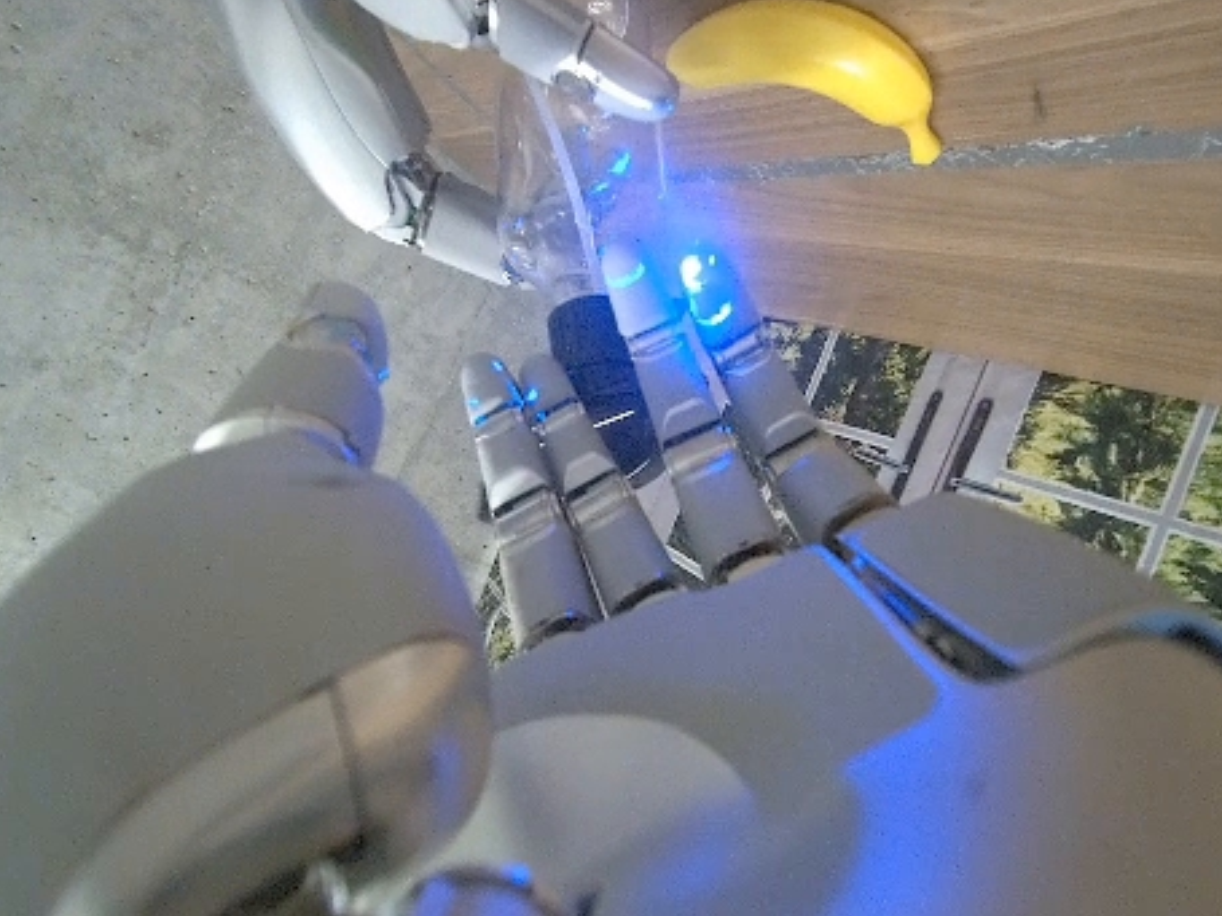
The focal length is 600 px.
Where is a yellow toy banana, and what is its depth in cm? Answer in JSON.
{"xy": [809, 63], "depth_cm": 30.1}
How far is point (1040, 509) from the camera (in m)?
0.491
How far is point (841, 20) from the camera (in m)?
0.290
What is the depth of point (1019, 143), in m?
0.318
